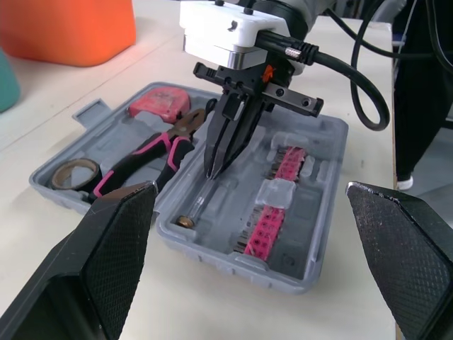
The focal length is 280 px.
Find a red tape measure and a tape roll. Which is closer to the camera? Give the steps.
Red tape measure: at (159, 103), depth ≈ 32.4 cm
Tape roll: at (74, 174), depth ≈ 25.7 cm
Compare the depths: 25.7 < 32.4
Closer: tape roll
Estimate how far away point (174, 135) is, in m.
0.288
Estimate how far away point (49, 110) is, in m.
0.362
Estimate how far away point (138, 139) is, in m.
0.293
